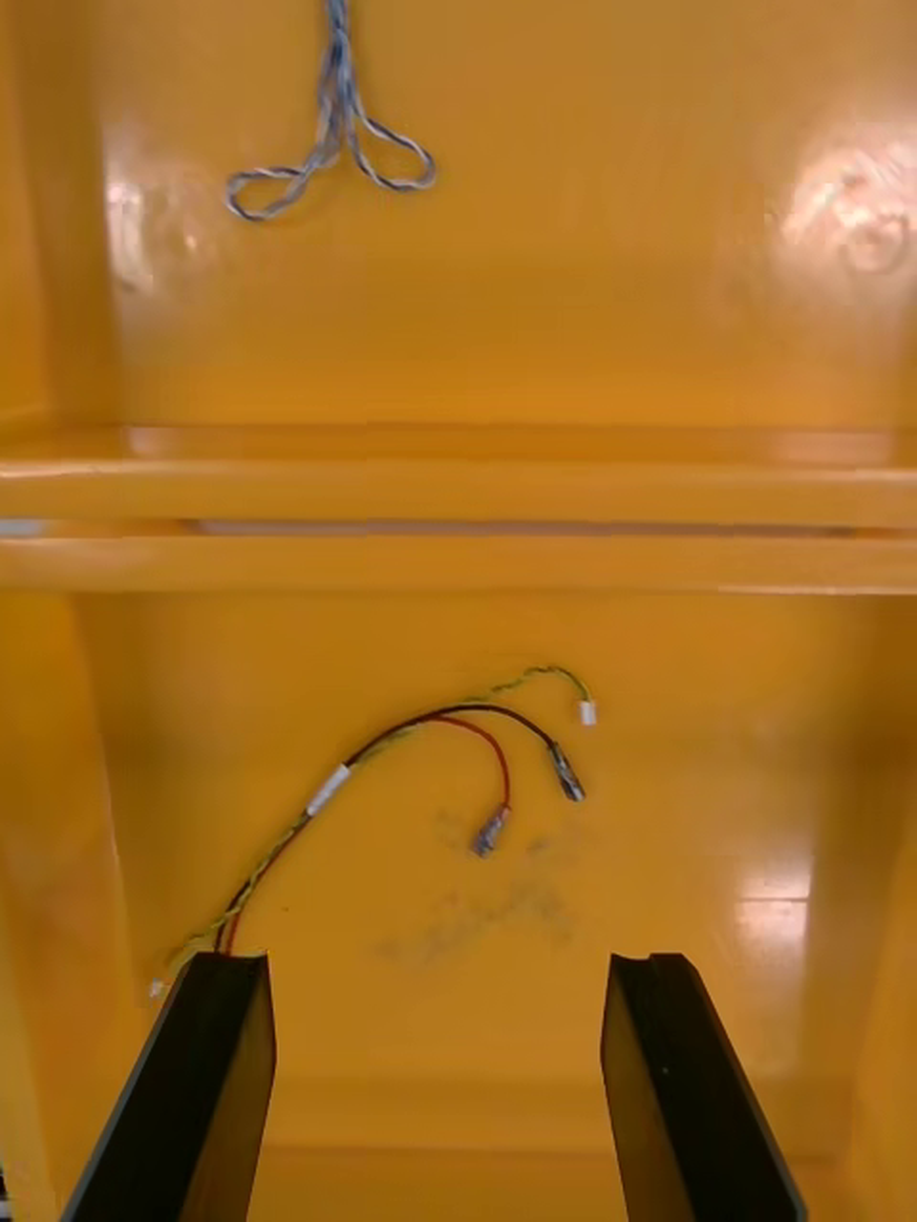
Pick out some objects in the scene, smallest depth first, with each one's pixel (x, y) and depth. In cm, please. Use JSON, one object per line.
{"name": "blue white twisted cord", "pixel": [341, 107], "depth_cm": 21.1}
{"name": "yellow bin", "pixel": [625, 398], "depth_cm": 23.5}
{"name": "wire harness", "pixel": [220, 932], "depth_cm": 29.3}

